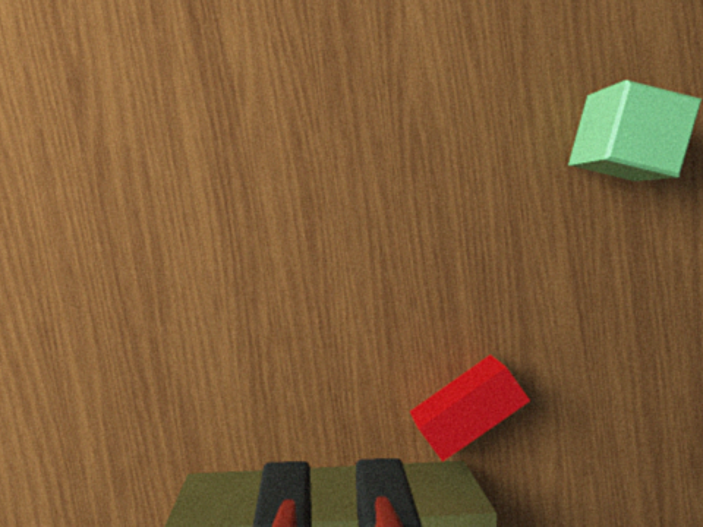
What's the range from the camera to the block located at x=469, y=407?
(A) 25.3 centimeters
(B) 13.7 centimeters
A
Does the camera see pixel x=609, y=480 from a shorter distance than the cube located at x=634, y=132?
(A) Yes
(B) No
B
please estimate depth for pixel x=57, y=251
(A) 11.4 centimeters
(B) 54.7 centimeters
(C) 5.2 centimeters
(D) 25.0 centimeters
D
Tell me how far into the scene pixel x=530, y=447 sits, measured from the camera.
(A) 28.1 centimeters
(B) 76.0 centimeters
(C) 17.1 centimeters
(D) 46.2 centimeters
A
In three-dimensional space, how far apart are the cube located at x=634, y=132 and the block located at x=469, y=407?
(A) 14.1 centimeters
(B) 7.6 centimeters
A
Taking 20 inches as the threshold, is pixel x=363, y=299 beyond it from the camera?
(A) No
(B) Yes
A
